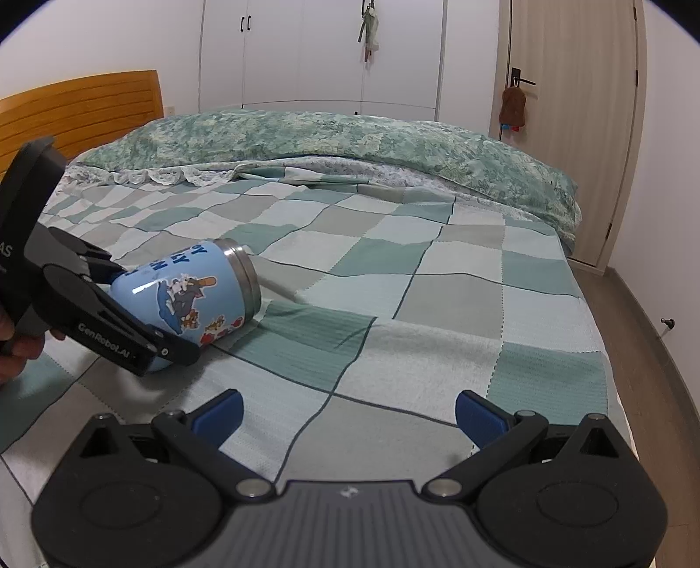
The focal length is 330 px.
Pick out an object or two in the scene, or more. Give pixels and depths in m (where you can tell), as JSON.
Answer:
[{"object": "wooden headboard", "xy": [79, 105]}, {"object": "cup", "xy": [197, 297], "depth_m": 0.212}, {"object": "rolled green floral duvet", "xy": [350, 140], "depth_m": 0.665}, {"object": "door", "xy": [569, 131], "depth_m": 1.271}]

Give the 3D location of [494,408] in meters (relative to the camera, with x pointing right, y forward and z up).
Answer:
(0.051, 0.106, -0.034)

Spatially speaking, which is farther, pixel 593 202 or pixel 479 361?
pixel 593 202

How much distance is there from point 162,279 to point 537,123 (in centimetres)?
189.1

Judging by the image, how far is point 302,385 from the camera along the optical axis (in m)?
0.221

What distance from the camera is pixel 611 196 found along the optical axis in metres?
1.345

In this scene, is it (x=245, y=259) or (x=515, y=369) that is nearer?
(x=515, y=369)

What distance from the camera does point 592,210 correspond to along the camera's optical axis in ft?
4.729

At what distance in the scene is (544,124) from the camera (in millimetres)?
1312

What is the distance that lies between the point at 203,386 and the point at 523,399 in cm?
22.5

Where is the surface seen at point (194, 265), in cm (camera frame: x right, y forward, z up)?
(-11.7, 21.9, 3.6)

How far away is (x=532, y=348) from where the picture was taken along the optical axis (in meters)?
0.222

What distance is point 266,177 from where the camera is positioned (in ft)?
2.269

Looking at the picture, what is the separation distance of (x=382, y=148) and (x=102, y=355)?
66.5 centimetres

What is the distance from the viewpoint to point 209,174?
0.726 metres

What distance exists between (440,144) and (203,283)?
626 mm

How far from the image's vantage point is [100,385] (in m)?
0.200

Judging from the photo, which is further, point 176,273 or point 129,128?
point 129,128
